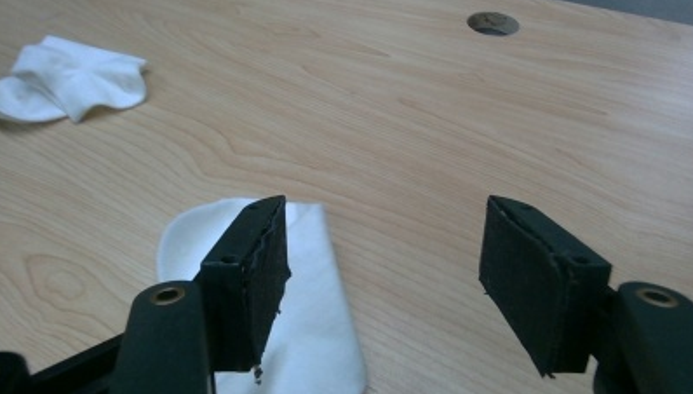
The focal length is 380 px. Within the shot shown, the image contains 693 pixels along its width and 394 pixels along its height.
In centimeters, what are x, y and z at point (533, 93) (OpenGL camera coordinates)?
(14.4, 8.0, -28.8)

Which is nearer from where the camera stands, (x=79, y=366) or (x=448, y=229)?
(x=79, y=366)

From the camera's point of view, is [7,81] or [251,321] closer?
[251,321]

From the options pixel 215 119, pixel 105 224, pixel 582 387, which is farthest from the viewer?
pixel 215 119

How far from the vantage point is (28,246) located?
0.211m

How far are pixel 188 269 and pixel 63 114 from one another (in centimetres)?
18.7

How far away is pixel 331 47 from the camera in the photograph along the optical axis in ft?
1.111

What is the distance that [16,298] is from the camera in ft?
0.626

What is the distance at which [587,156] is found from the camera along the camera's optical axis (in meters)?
0.244

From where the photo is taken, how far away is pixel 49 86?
28.1cm

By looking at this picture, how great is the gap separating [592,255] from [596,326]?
13 millimetres

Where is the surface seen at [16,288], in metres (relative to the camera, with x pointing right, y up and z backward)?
(-0.168, -0.047, -0.195)

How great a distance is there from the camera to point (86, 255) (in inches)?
8.11

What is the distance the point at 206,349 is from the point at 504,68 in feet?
1.063

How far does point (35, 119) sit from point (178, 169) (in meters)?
0.123

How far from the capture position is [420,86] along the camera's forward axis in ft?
0.976

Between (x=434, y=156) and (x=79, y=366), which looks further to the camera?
(x=434, y=156)

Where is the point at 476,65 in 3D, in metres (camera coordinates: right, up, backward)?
(0.109, 0.110, -0.315)

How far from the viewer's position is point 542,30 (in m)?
0.351

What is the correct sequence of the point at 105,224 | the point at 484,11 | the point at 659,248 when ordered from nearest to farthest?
the point at 659,248
the point at 105,224
the point at 484,11

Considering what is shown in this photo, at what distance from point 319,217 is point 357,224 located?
0.036 meters

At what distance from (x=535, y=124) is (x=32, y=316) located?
0.316 meters

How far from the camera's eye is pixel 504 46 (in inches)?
13.16
